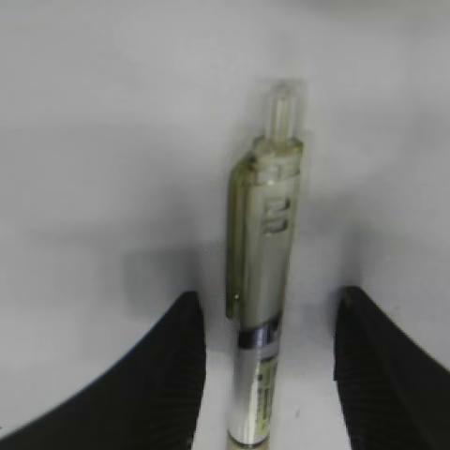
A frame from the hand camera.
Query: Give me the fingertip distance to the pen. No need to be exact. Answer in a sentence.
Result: The gap from the gripper tips to the pen is around 17 mm.
